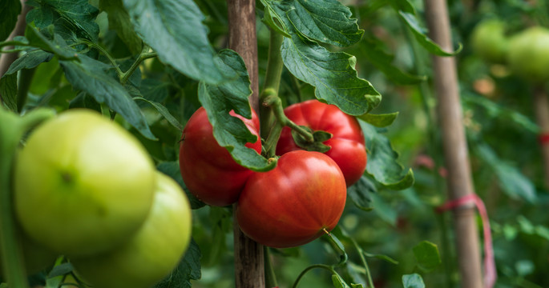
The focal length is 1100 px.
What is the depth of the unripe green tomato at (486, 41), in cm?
182.4
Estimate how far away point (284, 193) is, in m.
0.768
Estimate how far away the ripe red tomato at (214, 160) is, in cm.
77.6
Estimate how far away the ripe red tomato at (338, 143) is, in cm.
84.5
